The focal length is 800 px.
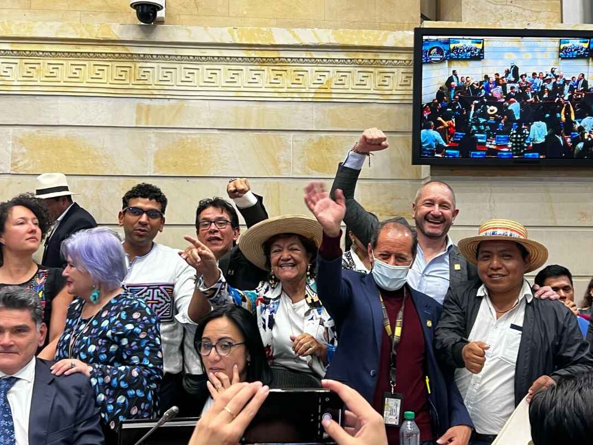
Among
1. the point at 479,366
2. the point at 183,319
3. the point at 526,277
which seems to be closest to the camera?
the point at 479,366

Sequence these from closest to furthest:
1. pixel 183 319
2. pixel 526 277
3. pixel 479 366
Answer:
pixel 479 366
pixel 183 319
pixel 526 277

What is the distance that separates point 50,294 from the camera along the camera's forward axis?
4594 millimetres

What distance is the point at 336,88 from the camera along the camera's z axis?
7.81 metres

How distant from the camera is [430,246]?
15.2ft

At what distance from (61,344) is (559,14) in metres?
6.23

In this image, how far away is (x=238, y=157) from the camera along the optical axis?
768 cm

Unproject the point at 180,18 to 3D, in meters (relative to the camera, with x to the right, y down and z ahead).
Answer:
(-1.15, -2.03, 7.93)

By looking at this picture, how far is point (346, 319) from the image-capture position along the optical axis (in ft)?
12.5

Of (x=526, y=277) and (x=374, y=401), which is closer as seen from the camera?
(x=374, y=401)

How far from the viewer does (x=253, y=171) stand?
25.2ft

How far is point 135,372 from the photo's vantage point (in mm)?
3746

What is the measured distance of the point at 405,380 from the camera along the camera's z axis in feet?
12.5

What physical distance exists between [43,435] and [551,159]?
5686 millimetres

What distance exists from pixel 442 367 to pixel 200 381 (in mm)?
1257

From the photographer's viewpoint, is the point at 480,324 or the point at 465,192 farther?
the point at 465,192

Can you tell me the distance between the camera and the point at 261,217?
17.0 feet

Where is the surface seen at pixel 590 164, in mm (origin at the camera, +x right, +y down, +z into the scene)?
(2792, -551, 7554)

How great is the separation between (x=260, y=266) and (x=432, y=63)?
3.81 metres

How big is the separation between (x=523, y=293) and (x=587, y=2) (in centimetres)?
525

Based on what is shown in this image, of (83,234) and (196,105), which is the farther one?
(196,105)

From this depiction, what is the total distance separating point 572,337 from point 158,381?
2.04m

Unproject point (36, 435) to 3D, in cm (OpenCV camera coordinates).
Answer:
(-107, 88, 329)
